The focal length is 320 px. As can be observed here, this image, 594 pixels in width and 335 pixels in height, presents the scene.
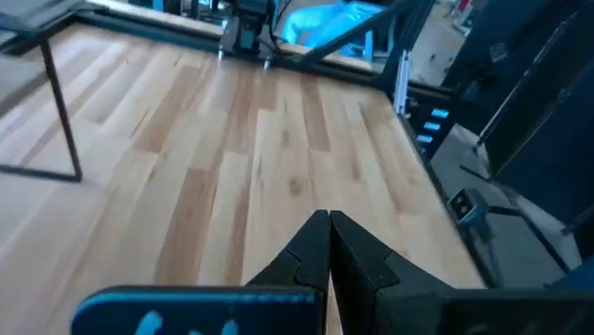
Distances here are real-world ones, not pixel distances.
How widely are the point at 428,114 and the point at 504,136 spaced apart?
6.197 feet

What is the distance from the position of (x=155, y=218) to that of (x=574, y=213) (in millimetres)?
2714

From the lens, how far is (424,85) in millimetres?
862

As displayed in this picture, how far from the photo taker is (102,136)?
44.6 centimetres

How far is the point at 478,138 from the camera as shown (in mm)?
2603

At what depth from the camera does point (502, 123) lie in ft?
7.790

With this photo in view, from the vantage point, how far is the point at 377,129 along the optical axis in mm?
658

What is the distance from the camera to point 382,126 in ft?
2.215

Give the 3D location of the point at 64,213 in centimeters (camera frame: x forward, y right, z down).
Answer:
(34.5, -25.4, 5.0)

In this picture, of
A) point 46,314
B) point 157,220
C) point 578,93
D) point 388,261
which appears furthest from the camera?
point 578,93

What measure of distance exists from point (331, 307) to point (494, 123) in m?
2.665

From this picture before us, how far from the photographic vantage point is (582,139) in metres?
1.901

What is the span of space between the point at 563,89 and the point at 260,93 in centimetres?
212.6

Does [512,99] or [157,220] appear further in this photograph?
[512,99]

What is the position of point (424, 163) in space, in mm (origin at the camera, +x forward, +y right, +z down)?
(603, 246, -8)

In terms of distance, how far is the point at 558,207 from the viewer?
2144mm

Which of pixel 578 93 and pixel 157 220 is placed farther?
pixel 578 93

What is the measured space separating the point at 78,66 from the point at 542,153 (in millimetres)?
2526

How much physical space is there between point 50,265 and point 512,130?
8.809 ft

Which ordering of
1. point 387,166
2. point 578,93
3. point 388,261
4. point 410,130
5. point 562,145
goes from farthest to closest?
point 562,145, point 578,93, point 410,130, point 387,166, point 388,261

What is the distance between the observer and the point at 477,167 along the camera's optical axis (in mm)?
2447

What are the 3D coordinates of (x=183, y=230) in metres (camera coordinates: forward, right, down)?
(0.365, -0.131, 0.072)

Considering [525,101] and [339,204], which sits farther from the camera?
[525,101]
